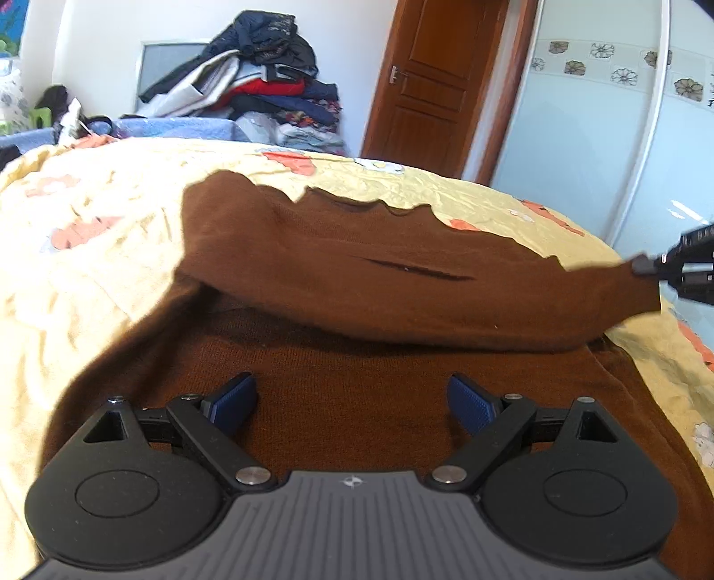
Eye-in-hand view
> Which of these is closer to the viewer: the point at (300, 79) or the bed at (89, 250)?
I'd say the bed at (89, 250).
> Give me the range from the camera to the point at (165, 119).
Somewhere near 74.2 centimetres.
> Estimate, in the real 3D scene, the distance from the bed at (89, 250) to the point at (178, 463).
Best guess: 23.8 centimetres.
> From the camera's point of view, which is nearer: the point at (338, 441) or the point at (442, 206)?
The point at (338, 441), by the look of it.
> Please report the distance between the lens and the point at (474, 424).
I'd say 10.9 centimetres.
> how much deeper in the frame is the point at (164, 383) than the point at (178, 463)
That's about 7.1 centimetres.
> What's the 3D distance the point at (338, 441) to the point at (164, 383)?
Around 8.1 centimetres.
